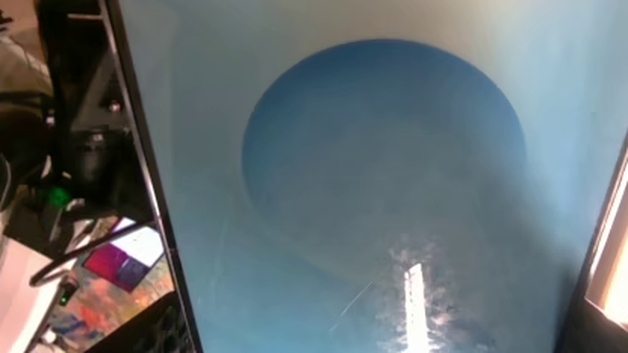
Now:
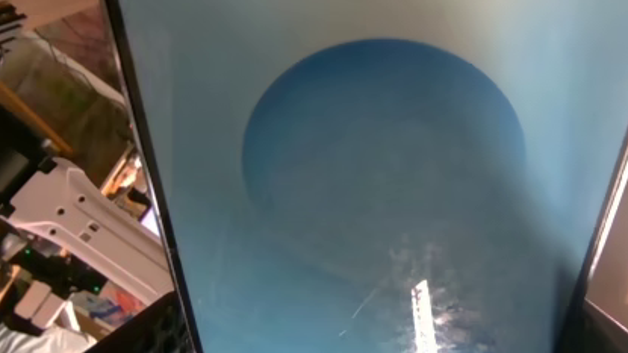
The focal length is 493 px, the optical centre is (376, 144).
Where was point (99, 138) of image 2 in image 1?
hidden
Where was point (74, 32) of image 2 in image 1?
hidden
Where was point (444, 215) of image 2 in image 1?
moved
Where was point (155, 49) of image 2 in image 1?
moved
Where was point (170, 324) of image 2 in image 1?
on the gripper
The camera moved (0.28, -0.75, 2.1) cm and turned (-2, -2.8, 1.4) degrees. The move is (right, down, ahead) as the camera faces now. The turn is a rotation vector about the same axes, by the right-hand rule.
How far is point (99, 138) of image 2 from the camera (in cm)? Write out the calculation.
Match in image 1: hidden, so can't triangulate
Depth by eye ≈ 208.3 cm
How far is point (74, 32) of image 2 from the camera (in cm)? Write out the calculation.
Match in image 1: hidden, so can't triangulate
Depth by eye ≈ 230.5 cm
